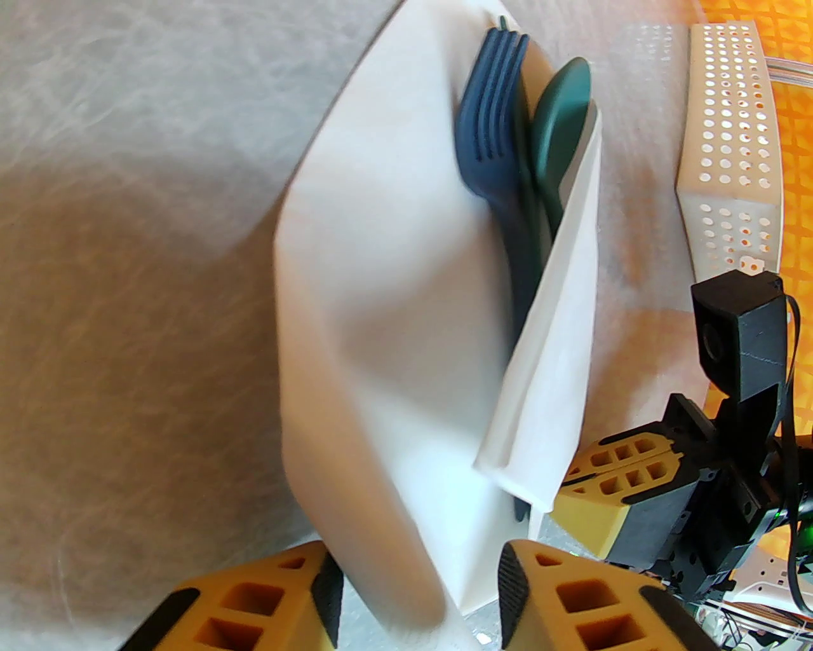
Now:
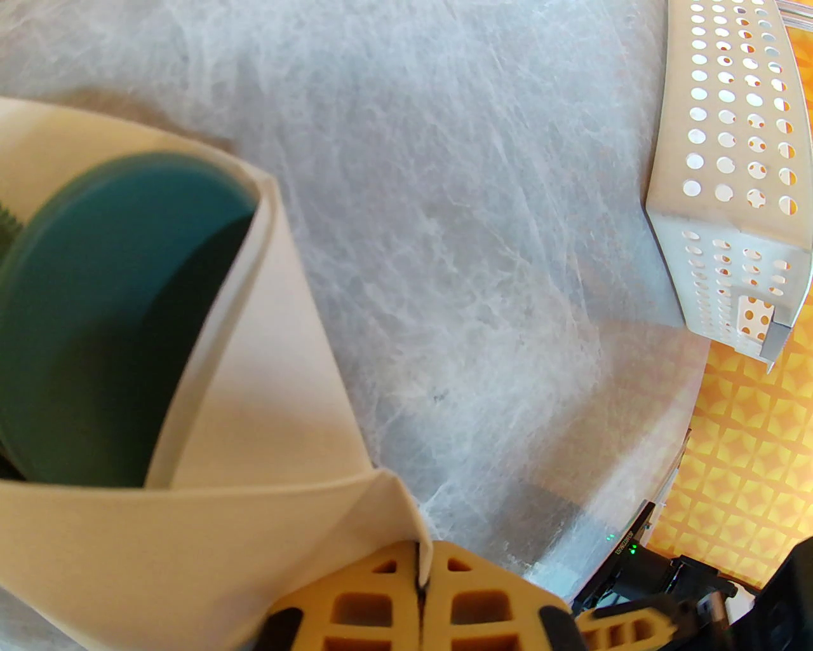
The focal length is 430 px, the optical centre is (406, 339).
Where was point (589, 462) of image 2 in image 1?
[647, 367]
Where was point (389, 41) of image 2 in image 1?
[588, 57]
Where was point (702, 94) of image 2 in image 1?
[711, 123]
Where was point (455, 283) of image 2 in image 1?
[606, 170]
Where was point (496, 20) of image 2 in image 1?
[616, 61]
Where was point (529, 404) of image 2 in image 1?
[627, 270]
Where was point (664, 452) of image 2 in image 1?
hidden
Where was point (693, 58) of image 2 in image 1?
[706, 101]
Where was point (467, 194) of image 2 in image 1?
[610, 133]
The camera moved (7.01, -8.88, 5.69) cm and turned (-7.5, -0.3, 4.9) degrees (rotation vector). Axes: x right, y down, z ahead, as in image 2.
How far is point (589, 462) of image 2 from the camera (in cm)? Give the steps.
In image 1: (647, 367)
Lens distortion: too large to triangulate
Depth ≈ 19.1 cm
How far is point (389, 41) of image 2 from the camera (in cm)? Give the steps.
In image 1: (588, 57)
Lens distortion: too large to triangulate
Depth ≈ 6.2 cm
